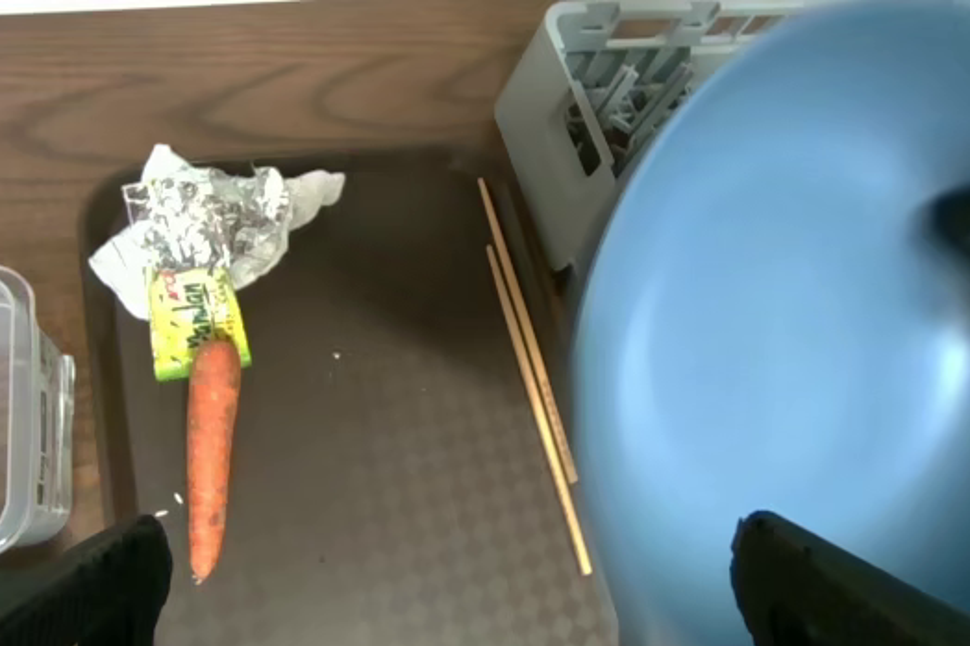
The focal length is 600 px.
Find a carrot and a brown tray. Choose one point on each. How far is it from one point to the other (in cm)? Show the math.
Carrot: at (215, 380), depth ≈ 35.1 cm
Brown tray: at (397, 563), depth ≈ 36.8 cm
Difference across the image ≈ 15.4 cm
Depth difference = 36.8 - 35.1 = 1.7 cm
Straight-line distance = sqrt(difference across the image^2 + depth difference^2) = sqrt(15.4^2 + 1.7^2) = 15.5 cm
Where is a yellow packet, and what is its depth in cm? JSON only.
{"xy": [195, 315], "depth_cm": 37.4}
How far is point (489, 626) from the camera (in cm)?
36.9
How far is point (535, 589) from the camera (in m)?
0.383
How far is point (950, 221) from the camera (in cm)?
20.4
